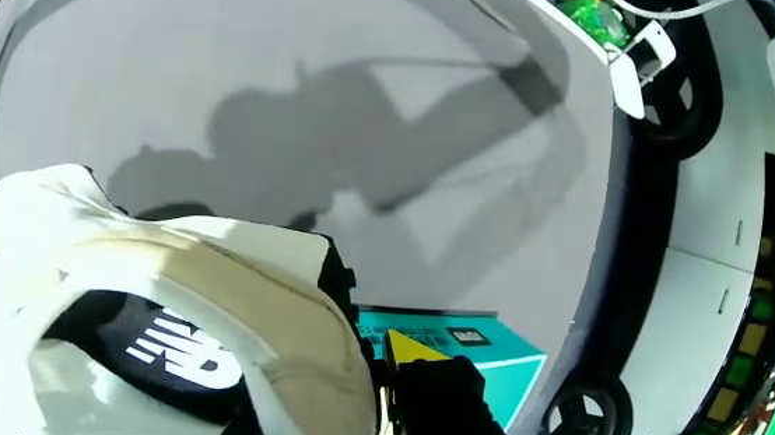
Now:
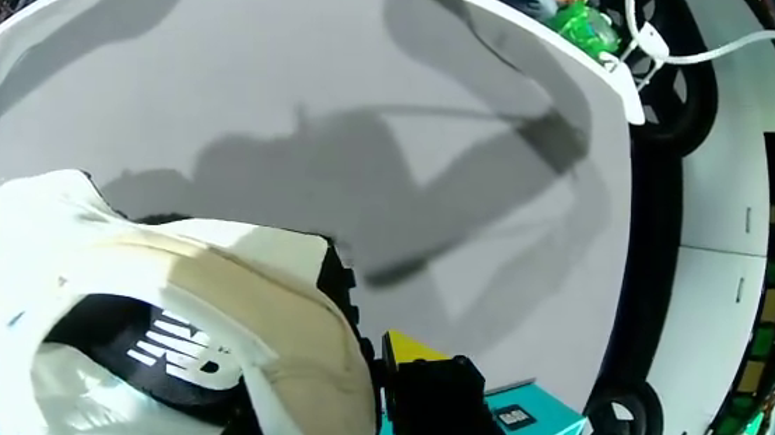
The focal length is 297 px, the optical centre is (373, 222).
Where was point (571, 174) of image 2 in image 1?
[548, 116]
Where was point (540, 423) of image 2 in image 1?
[496, 347]
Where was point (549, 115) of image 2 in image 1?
[526, 62]
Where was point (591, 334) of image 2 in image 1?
[561, 285]
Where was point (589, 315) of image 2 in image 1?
[559, 263]
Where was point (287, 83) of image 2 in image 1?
[289, 4]
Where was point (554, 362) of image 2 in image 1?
[520, 303]
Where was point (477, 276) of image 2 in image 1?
[439, 182]
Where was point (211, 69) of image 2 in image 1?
out of view
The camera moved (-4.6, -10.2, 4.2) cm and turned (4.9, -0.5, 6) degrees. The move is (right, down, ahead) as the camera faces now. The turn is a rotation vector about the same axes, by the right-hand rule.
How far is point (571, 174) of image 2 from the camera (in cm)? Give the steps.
Match in image 1: (548, 116)
Lens distortion: too large to triangulate
Depth ≈ 41.9 cm
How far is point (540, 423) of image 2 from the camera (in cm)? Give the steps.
Match in image 1: (496, 347)
Lens distortion: too large to triangulate
Depth ≈ 29.8 cm
